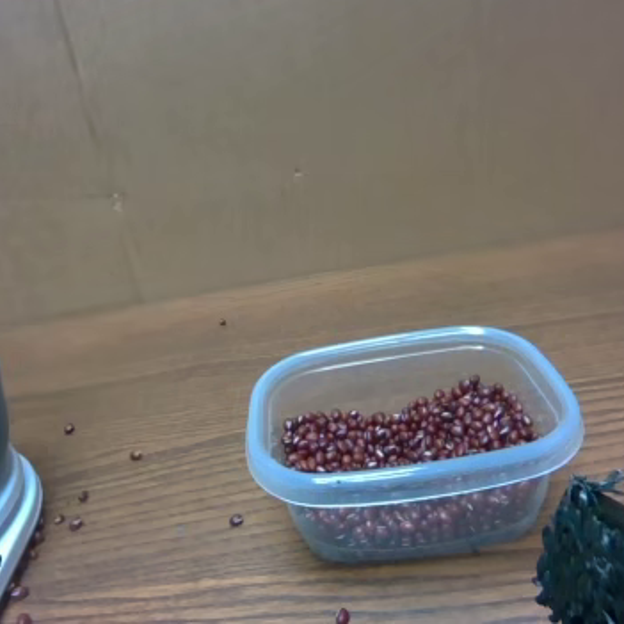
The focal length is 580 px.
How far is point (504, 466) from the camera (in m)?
0.25
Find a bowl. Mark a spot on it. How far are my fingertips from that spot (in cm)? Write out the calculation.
Where the fingertips would meet: pixel (274, 512), depth ≈ 9.5 cm
Bowl: pixel (472, 496), depth ≈ 26.1 cm
Ahead = object depth − fingertip depth = 26.1 − 9.5 = 16.6 cm
Right of the fingertips ≈ 8.9 cm
Down from the fingertips ≈ 5.4 cm
Straight-line distance = √(ahead² + right² + down²) = √(16.6² + 8.9² + 5.4²) = 19.6 cm
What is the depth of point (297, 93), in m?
0.56
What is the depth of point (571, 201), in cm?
60.2
